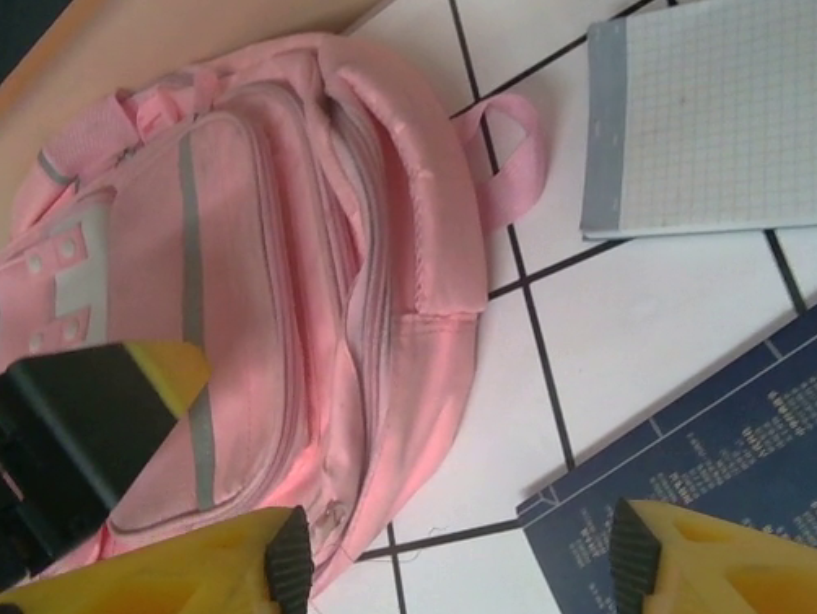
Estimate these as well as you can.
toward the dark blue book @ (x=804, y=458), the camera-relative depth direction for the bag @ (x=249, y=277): closer
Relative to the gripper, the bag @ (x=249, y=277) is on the left.
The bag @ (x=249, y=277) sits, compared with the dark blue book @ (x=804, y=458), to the left in the photo.
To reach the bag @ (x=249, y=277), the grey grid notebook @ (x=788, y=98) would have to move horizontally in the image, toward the left.
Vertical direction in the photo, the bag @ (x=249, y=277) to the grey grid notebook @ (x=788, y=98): up.
